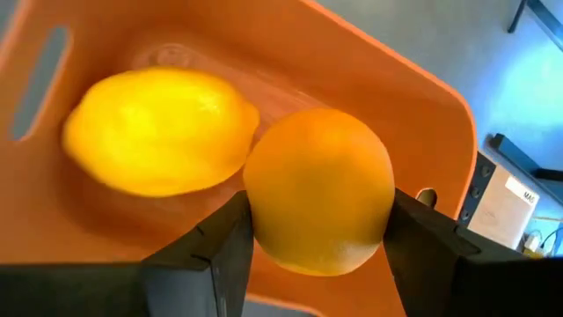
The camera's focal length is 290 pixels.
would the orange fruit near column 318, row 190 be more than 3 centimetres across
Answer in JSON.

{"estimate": true}

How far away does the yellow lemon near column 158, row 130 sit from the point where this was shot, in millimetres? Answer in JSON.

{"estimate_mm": 133}

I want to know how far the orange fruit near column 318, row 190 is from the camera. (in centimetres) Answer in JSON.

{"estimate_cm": 8.4}

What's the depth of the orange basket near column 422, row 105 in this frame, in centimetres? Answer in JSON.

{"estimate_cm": 15.5}

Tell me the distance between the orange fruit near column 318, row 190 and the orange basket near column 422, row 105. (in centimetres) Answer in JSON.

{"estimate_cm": 10.4}

